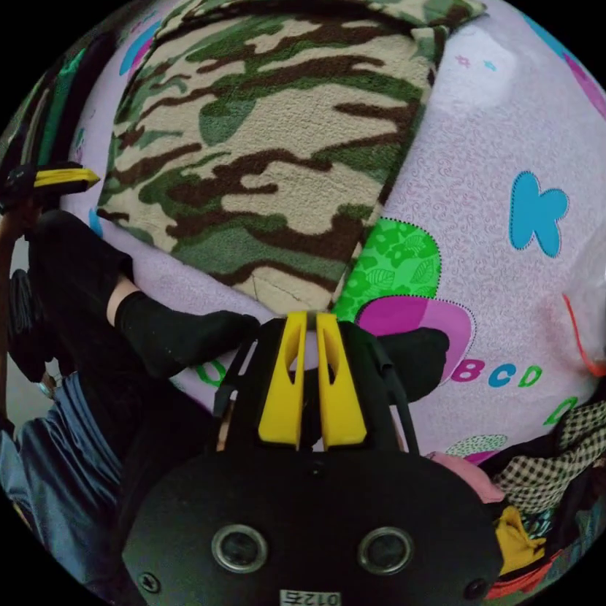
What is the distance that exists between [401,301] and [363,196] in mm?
98

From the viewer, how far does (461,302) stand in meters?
0.155

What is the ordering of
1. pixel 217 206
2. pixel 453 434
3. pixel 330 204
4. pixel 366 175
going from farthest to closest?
pixel 453 434 → pixel 217 206 → pixel 330 204 → pixel 366 175

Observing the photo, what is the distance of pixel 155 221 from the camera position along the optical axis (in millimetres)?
209

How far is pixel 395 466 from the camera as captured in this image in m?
0.041

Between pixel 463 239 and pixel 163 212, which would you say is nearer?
pixel 463 239

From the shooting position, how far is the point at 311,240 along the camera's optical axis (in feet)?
0.547

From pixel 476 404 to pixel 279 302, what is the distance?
298 mm

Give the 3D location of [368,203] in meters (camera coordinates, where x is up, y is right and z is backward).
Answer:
(0.074, 0.048, -0.137)

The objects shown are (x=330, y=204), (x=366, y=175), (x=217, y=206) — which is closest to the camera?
(x=366, y=175)

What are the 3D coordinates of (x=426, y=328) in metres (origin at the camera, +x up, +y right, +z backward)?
(-0.024, 0.116, -0.168)

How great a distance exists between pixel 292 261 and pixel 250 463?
159 millimetres

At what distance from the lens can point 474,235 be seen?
0.128 metres

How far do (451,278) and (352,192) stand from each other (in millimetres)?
113

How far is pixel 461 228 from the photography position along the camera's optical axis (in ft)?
0.426

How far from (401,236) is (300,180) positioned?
9.4 centimetres

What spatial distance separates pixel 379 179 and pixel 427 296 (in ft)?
0.356

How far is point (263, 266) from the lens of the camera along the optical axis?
7.53 inches

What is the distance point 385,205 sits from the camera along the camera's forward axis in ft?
0.473

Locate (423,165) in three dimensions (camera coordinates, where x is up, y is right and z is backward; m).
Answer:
(0.108, 0.092, -0.120)

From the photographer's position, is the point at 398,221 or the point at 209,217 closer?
the point at 398,221

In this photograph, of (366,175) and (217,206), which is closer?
(366,175)

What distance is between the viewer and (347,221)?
0.489 feet
